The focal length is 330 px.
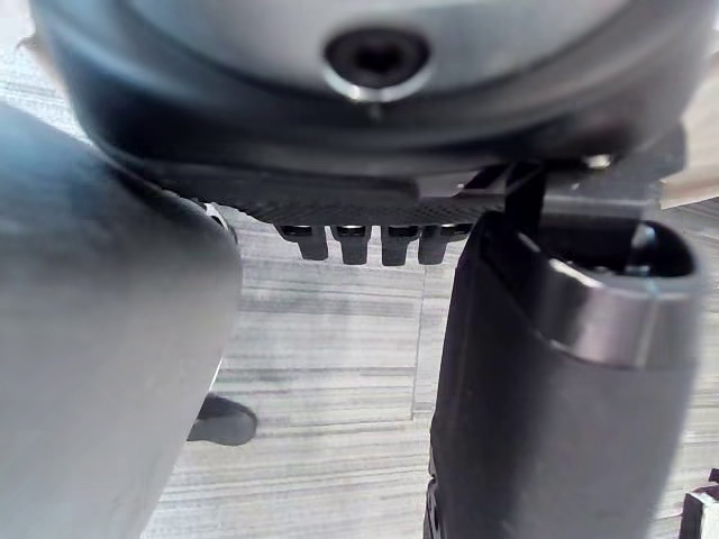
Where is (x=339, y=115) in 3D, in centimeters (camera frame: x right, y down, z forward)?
(-0.5, -2.3, 4.5)

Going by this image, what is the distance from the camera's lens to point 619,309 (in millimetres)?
39

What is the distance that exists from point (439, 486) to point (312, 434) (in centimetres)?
59.3

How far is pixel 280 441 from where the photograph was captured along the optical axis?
59.6 centimetres

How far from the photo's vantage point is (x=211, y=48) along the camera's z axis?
0.039 m

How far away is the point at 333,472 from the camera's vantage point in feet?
2.072

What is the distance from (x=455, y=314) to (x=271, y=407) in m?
0.585

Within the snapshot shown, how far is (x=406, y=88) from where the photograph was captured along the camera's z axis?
0.139ft

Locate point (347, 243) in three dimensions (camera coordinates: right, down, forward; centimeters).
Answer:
(-1.0, -1.7, 12.7)

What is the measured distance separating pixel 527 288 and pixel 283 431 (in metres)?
0.632

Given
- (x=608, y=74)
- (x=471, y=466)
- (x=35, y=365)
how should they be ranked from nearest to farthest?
(x=608, y=74)
(x=471, y=466)
(x=35, y=365)

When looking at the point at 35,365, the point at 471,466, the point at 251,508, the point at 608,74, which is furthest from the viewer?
the point at 251,508

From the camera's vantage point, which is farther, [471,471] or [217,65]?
[471,471]

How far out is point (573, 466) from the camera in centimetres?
4.8

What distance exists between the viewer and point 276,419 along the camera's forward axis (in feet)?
1.936

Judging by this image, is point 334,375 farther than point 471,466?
Yes

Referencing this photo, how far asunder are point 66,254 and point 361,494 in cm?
69.4

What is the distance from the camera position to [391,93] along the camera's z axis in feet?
0.141

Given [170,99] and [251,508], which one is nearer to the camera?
[170,99]

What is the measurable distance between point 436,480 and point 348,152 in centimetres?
7.5

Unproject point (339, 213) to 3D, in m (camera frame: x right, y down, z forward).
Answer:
(-0.008, -0.019, 0.083)

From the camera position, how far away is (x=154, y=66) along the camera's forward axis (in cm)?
4.2

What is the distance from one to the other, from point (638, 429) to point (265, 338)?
572mm
